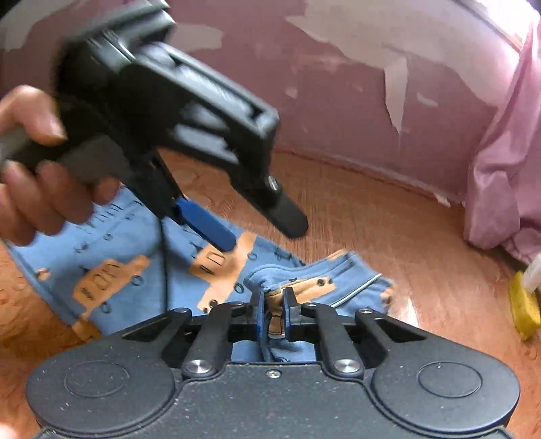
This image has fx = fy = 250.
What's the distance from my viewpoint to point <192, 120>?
Approx. 3.9 inches.
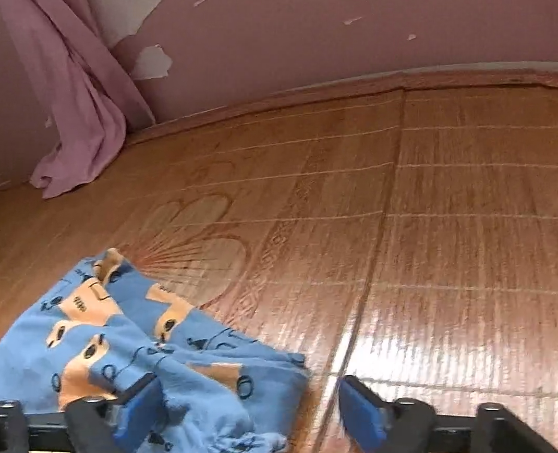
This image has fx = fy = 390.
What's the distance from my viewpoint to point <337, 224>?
Approx. 10.1 inches.
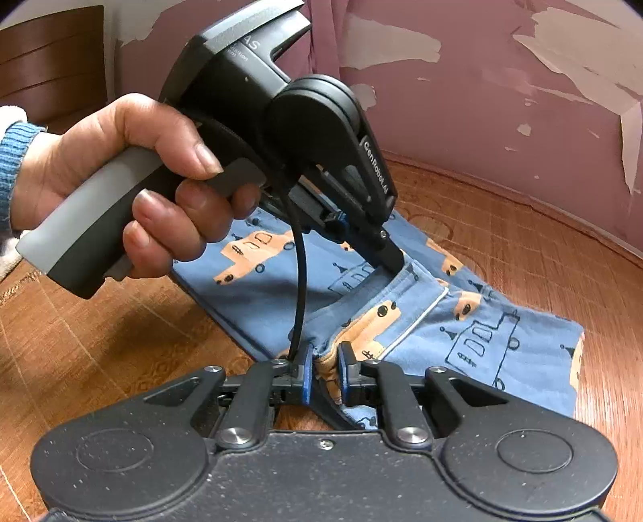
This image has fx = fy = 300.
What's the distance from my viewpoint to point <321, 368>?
Approx. 5.4 inches.
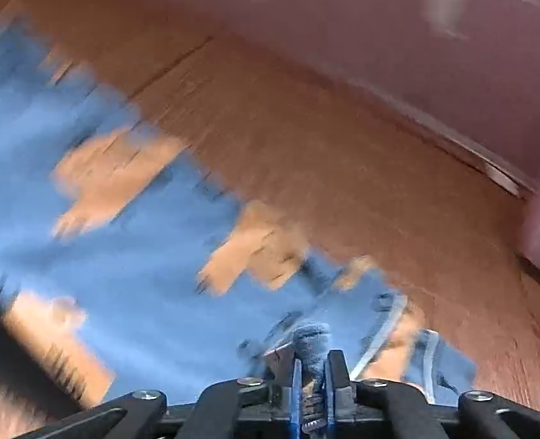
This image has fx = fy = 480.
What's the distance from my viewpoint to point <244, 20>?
Approx. 23.7 inches.
